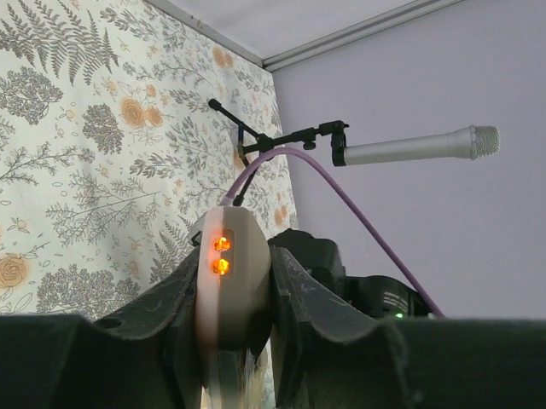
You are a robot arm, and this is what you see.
So which is further, the spot at pixel (437, 135) or the spot at pixel (14, 77)? The spot at pixel (437, 135) is more distant.
From the camera's point of view, how much farther is the spot at pixel (383, 221) than the spot at pixel (49, 245)? Roughly 52.4 cm.
Find the distance between the spot at pixel (25, 146) and the camera. 33.8 cm.
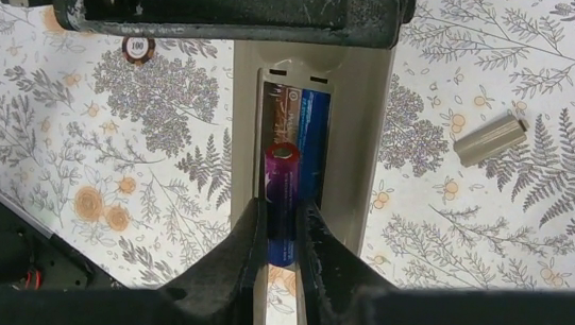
So which is further, the spot at pixel (26, 266) or the spot at pixel (510, 120)? The spot at pixel (26, 266) is more distant.
From the camera's point of view, how much farther is the spot at pixel (564, 80) than the spot at pixel (252, 156)? Roughly 23.1 cm.
Find the distance between the spot at pixel (333, 53) and the camera. 12.7 cm.
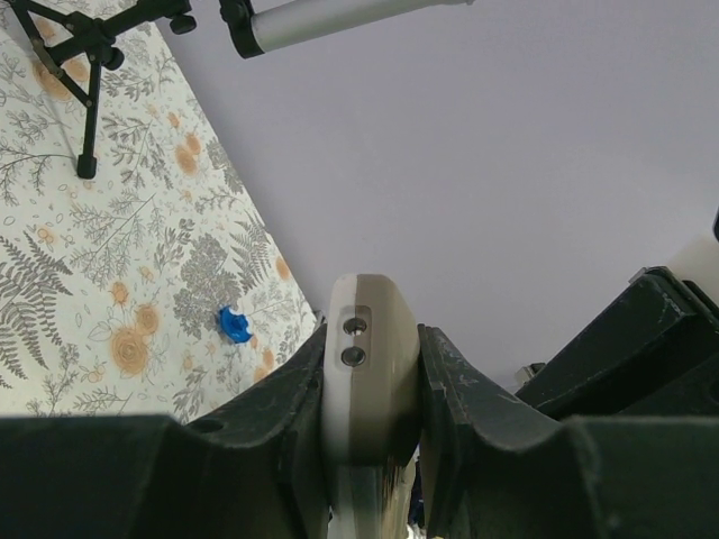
So which is further, the spot at pixel (402, 466) or the spot at pixel (376, 53)? The spot at pixel (376, 53) is more distant.
From the camera's point of view, how much farther is the spot at pixel (233, 299) than the spot at pixel (409, 331)? Roughly 53.3 cm.
Find the distance between the spot at pixel (555, 36) and the camera. 63.4 cm.
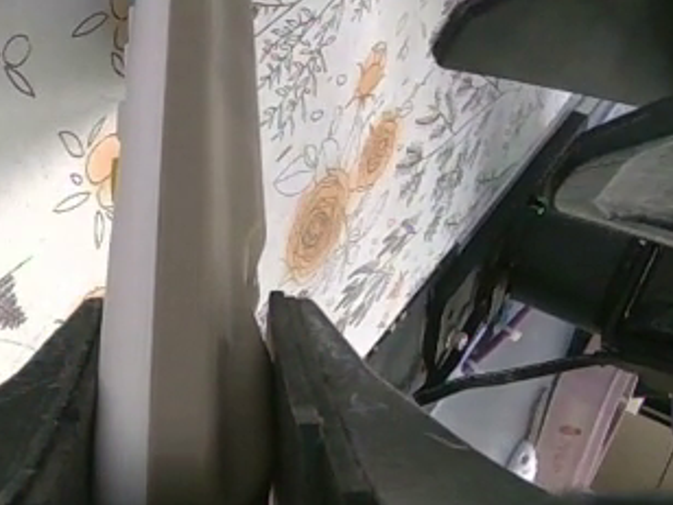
So which is further, the spot at pixel (7, 204) or the spot at pixel (158, 215)? The spot at pixel (7, 204) is more distant.
From the camera's point of view, how much farther is the spot at pixel (396, 256) than the spot at pixel (7, 353)? Roughly 20.7 cm.
Find the distance between the spot at pixel (564, 405) and the camera. 95.2 cm.
